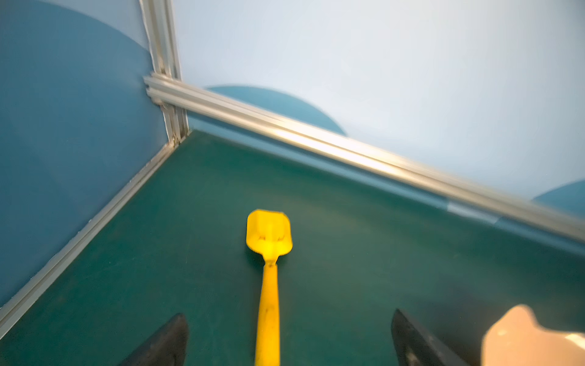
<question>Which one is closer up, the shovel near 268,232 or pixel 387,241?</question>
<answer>The shovel near 268,232</answer>
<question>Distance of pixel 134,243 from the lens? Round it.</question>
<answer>~26 centimetres</answer>
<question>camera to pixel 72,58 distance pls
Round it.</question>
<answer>~24 centimetres</answer>
